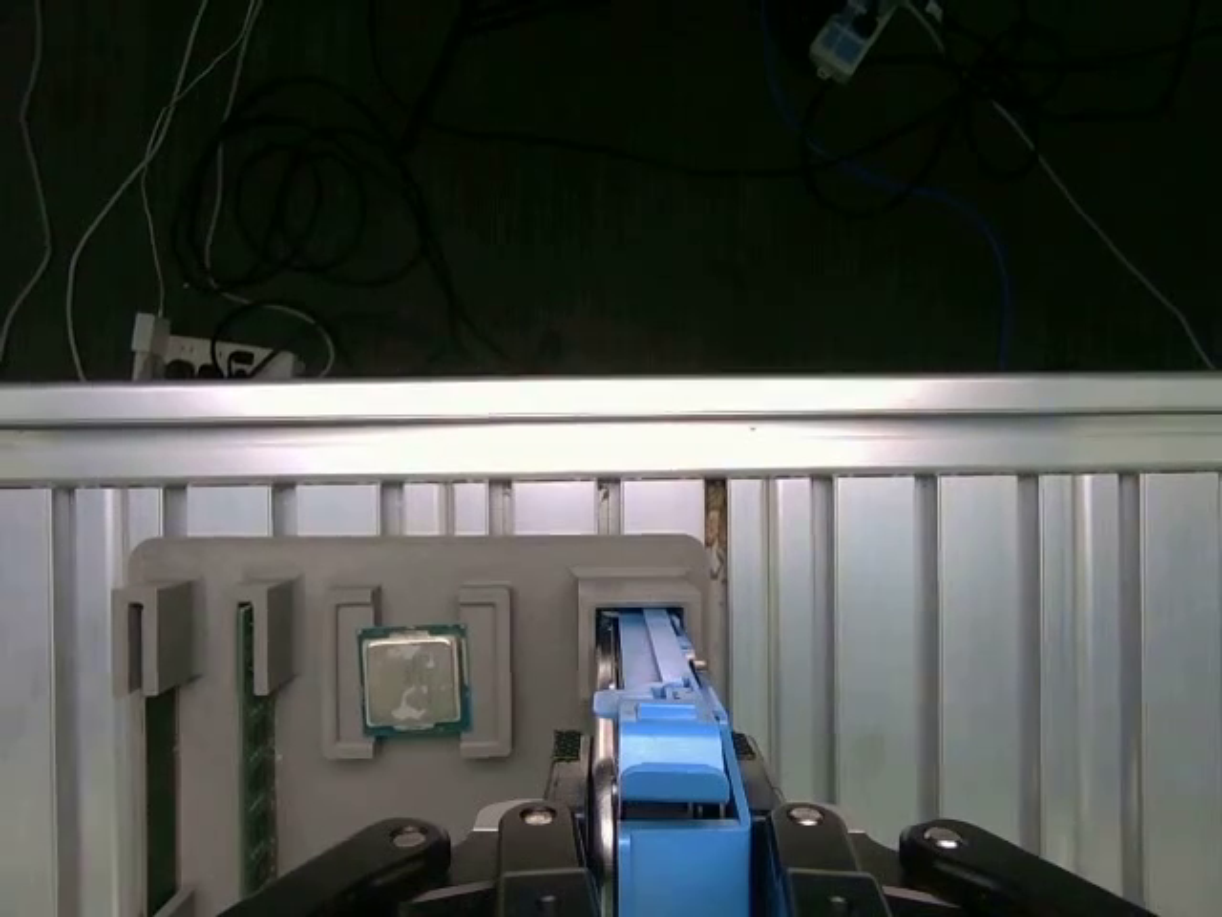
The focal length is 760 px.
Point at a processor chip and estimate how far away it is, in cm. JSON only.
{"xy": [413, 686], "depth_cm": 25.6}
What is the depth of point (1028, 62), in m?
1.115
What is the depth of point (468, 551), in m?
0.268
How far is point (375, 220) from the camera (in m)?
1.092
